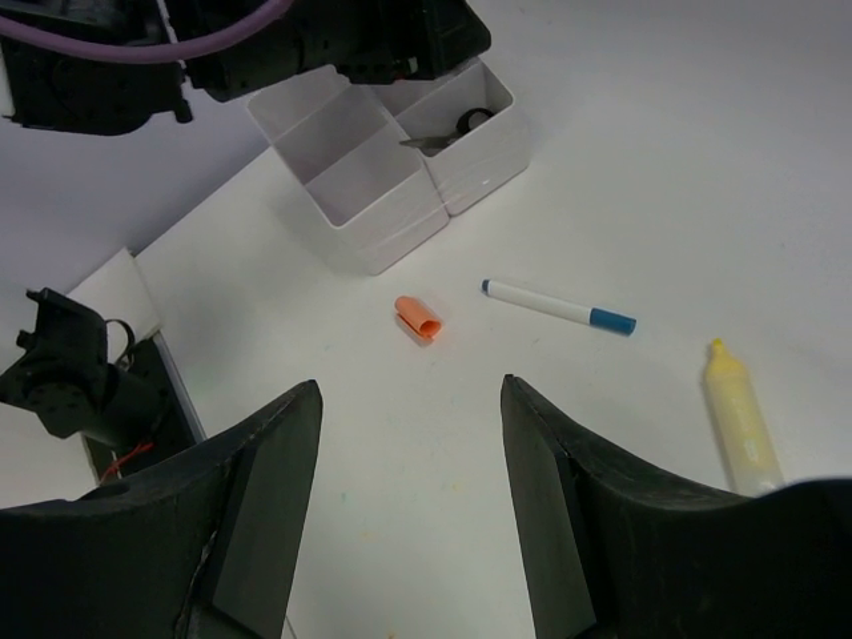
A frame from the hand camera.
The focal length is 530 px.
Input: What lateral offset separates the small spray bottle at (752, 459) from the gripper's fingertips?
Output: 7.4 in to the right
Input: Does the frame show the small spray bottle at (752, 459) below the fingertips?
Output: yes
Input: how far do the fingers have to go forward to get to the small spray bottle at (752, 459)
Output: 1.8 in
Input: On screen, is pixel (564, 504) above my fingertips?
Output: no
